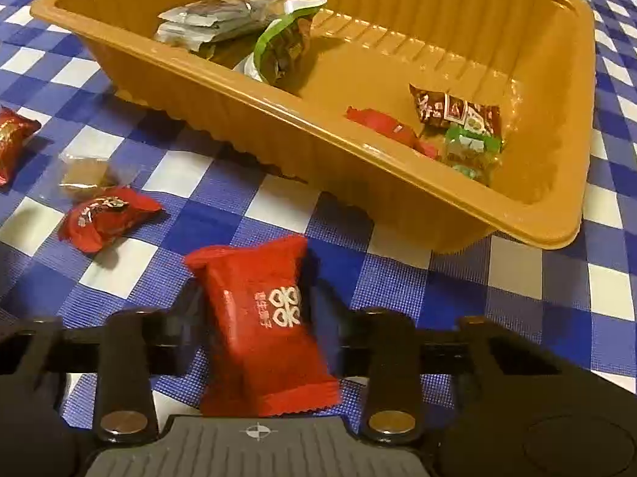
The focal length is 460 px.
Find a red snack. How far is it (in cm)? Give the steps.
Pixel: (104, 217)
Endpoints: (94, 197), (119, 236)
Span in the image = √((119 − 94)² + (236 − 197)²) = 46 px
Real span ≈ 2.0 cm
Depth = focal length × real span ÷ span in the image = 460 × 2.0 ÷ 46 = 20.0 cm
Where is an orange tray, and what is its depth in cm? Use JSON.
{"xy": [427, 16], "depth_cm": 28.3}
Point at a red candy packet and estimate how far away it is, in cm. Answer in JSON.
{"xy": [5, 137], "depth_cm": 21.8}
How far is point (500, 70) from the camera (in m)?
0.268
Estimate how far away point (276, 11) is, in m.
0.305
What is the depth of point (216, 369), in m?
0.128
